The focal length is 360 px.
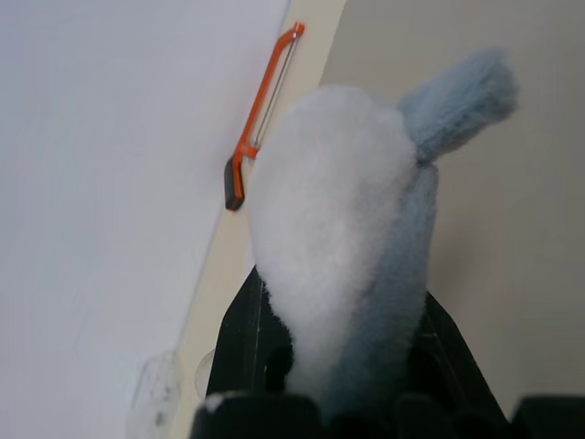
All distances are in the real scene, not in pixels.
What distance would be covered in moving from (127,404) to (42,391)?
13.0cm

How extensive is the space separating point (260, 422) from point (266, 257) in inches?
1.08

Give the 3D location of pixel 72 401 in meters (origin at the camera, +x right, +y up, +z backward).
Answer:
(-0.358, -0.295, -0.582)

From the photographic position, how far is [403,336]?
0.061 m

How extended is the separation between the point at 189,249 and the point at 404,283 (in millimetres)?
571

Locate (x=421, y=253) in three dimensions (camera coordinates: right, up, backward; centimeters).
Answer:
(2.2, -0.6, -6.3)

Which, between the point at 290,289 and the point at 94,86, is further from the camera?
the point at 94,86

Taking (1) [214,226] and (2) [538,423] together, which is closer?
(2) [538,423]

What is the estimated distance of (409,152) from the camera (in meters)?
0.063

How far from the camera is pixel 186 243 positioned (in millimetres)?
594

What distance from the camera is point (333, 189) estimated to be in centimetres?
6.2

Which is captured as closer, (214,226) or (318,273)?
(318,273)

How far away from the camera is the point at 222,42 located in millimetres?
550

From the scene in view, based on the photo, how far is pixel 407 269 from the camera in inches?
2.39

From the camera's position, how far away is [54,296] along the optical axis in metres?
0.539

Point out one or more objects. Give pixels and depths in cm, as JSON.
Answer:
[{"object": "fluffy grey-white pouch", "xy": [348, 238], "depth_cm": 5.9}]

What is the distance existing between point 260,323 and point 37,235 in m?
0.579

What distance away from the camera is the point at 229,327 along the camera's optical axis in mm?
62
